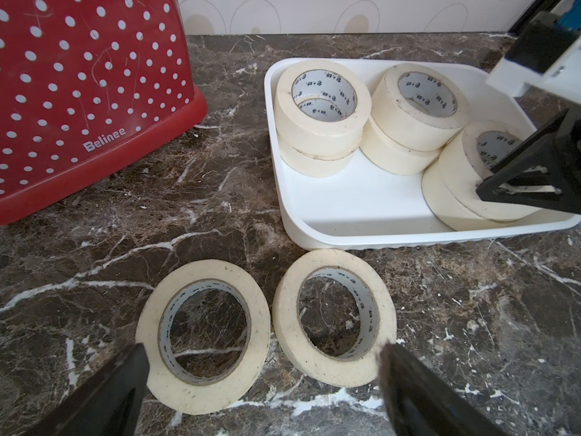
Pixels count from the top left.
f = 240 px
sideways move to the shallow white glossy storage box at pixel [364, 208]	13.3 cm right
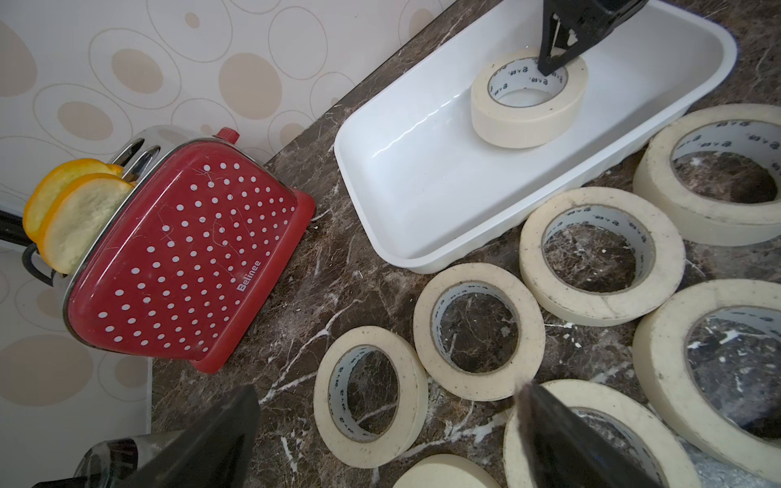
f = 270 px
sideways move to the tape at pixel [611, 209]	20.1 cm right
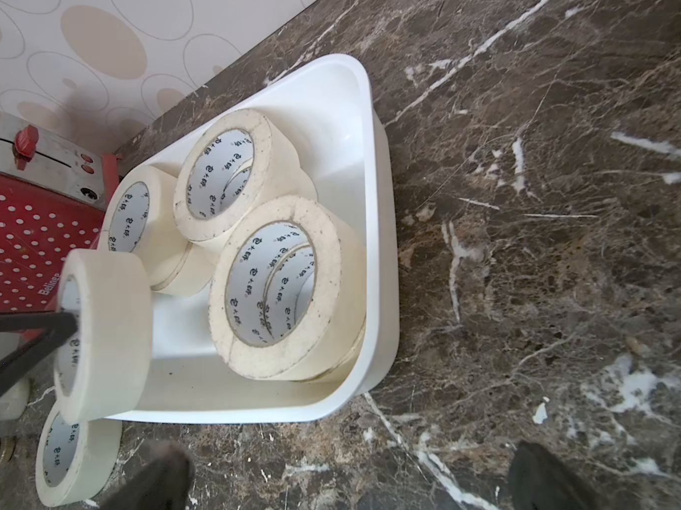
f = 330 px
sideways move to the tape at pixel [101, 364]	16.3 cm left
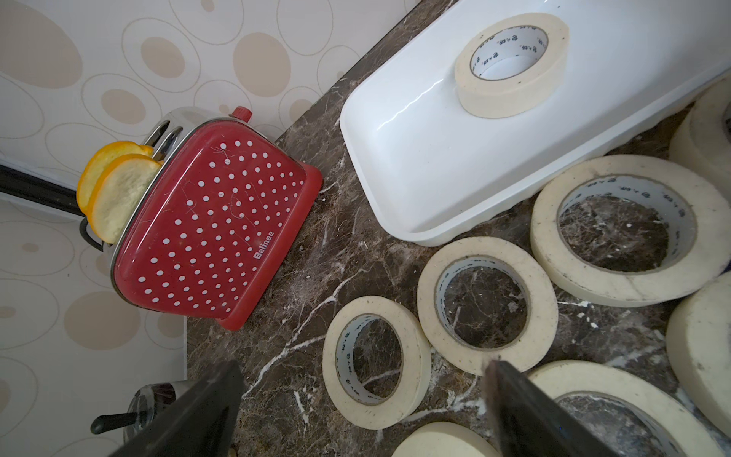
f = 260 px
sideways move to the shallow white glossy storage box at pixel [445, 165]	10.8 cm right
